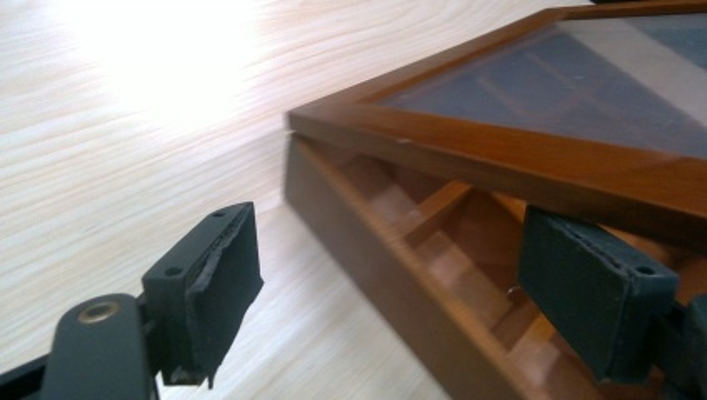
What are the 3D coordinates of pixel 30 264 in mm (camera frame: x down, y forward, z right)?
(29, 162, -146)

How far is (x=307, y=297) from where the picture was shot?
7.13 inches

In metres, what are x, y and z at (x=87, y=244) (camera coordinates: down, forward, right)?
(0.021, 0.172, -0.128)

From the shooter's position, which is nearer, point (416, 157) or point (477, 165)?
point (477, 165)

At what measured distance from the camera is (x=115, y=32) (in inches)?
9.98

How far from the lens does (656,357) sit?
6.4 centimetres

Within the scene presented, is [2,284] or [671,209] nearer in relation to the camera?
[671,209]

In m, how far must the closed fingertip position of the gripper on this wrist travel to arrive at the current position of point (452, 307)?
0.057

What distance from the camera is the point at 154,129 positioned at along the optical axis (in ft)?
0.709

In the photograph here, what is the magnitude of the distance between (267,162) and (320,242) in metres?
0.062

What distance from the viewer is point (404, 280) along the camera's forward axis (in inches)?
6.26

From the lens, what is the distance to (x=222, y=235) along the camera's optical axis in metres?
0.075

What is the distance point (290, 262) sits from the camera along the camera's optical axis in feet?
0.622

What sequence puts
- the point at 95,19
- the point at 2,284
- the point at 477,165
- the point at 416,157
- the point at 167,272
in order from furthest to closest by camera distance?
1. the point at 95,19
2. the point at 2,284
3. the point at 416,157
4. the point at 477,165
5. the point at 167,272

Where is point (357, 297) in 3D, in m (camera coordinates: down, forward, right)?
(0.050, 0.187, 0.002)

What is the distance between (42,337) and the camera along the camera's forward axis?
14.8 centimetres

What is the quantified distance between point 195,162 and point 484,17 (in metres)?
0.342

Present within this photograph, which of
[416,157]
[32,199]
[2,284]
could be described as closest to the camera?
[416,157]

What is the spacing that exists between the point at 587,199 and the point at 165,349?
93mm

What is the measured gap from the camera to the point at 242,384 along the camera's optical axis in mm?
155

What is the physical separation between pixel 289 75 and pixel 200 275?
22.9 centimetres

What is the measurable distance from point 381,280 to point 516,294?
83 millimetres

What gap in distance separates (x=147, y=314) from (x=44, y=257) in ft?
0.483

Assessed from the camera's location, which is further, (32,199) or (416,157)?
(32,199)

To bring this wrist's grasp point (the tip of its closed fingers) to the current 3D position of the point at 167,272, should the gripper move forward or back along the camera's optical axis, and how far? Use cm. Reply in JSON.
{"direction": "back", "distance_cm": 4.9}

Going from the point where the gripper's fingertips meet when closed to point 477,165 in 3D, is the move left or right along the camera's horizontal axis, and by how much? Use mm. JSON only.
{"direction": "right", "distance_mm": 25}

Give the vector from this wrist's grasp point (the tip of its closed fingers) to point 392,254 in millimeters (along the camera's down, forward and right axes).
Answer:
(16, 45, 7)
